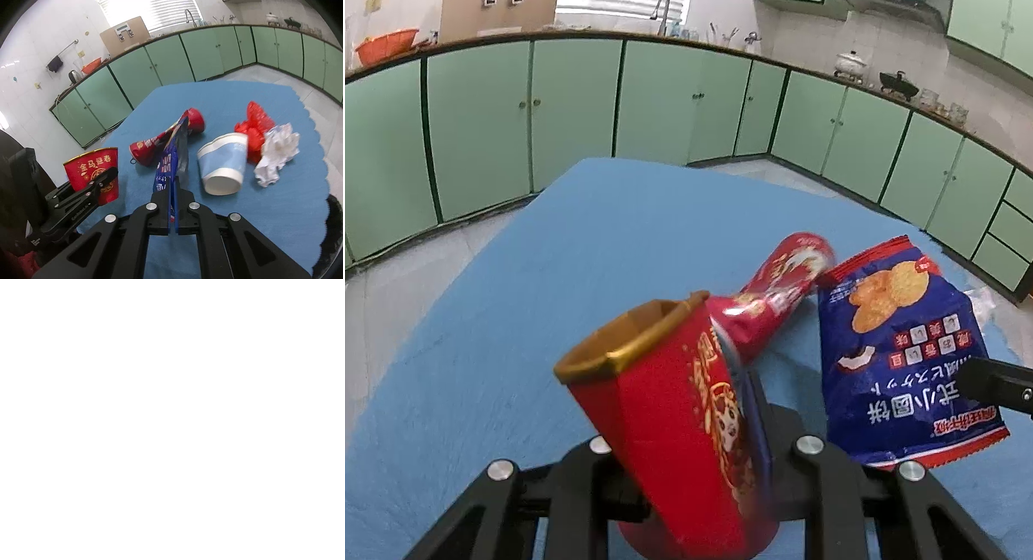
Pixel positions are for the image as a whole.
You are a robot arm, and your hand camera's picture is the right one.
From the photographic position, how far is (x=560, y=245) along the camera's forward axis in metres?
0.298

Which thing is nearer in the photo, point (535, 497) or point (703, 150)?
point (535, 497)

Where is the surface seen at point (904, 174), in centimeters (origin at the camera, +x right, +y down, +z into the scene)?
(134.4, -69.0, 178.0)

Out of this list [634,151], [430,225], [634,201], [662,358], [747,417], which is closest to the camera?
[662,358]

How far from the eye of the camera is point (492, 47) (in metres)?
0.898

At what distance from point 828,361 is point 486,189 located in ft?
4.819

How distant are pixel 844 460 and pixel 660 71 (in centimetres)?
178.4

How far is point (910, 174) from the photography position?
1.746 m

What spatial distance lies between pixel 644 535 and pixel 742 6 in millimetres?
3051

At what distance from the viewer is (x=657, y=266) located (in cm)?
28.9

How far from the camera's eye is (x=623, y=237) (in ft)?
1.047

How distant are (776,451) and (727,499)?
0.018 m

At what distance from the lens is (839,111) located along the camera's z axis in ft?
6.398

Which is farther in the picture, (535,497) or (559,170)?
(559,170)

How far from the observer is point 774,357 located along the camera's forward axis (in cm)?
22.3

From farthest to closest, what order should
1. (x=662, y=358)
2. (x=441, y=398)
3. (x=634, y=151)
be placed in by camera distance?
(x=634, y=151), (x=441, y=398), (x=662, y=358)

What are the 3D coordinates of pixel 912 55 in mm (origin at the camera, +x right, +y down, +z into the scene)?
(1635, -1734, 1741)

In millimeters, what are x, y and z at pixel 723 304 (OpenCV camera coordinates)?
(18, 12, 178)

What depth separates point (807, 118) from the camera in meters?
2.143

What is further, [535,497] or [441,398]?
[441,398]

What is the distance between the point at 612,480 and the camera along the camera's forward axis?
0.067 meters

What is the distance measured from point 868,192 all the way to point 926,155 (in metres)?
0.498

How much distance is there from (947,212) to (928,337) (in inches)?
84.43
